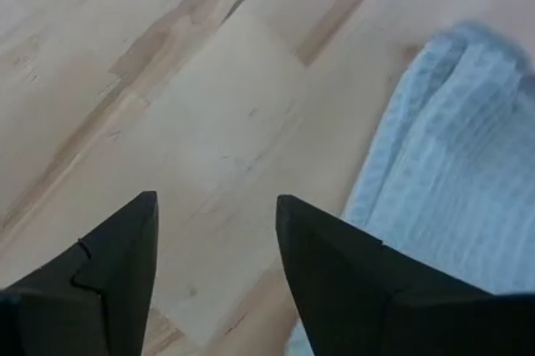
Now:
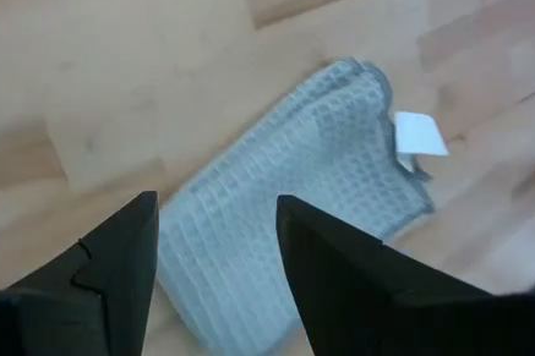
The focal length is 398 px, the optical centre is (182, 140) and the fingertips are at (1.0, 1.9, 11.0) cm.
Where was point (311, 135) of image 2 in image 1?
[438, 155]
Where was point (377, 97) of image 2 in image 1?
[507, 70]
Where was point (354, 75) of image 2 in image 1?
[457, 50]
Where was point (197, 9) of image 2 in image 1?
[232, 86]
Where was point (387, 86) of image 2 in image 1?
[511, 46]
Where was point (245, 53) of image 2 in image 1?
[309, 98]
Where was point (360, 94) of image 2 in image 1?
[481, 79]
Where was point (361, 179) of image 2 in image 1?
[533, 168]
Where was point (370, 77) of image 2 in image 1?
[482, 50]
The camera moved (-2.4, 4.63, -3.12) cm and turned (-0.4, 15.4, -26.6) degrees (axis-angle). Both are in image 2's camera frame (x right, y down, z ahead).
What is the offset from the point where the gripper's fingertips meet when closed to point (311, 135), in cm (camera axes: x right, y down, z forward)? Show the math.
Same point in image 1: (438, 155)
Lens distortion: small
With the camera's turn undone = (438, 155) rotated by (0.4, -15.4, 26.6) degrees = (281, 228)
Disparity in y = 228 - 135 = 93 px
Pixels from centre = 228 - 140 = 88 px
Depth = (focal length × move down - pixels from centre × move ahead) / disparity = (398 × 4.63 - 88 × (-3.12)) / 93 = (1842.74 - (-274.56)) / 93 = 2117.3 / 93 = 22.8 cm
Right of the camera = (x - centre x) × depth / focal length = (311 - 182) × 22.8 / 398 = 7.4 cm
Down from the camera = (y - centre y) × depth / focal length = (135 - 140) × 22.8 / 398 = -0.3 cm
Offset = (right, down, depth) - fingertips = (7.4, -0.3, 22.8) - (1.0, 1.9, 11.0) = (6.4, -2.2, 11.8) cm
Between the fingers? no
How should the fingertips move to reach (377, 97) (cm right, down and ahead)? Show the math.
Same point in image 1: (507, 70)
Lens distortion: small
With the camera's turn undone = (507, 70) rotated by (0.4, -15.4, 26.6) degrees = (358, 186)
Disparity in y = 186 - 97 = 89 px
Pixels from centre = 186 - 140 = 46 px
Depth = (focal length × move down - pixels from centre × move ahead) / disparity = (398 × 4.63 - 46 × (-3.12)) / 89 = (1842.74 - (-143.52)) / 89 = 1986.26 / 89 = 22.3 cm
Right of the camera ≈ 11.0 cm
Down from the camera ≈ -2.5 cm
Offset = (right, down, depth) - fingertips = (11.0, -2.5, 22.3) - (1.0, 1.9, 11.0) = (10.0, -4.4, 11.3) cm
Between the fingers? no
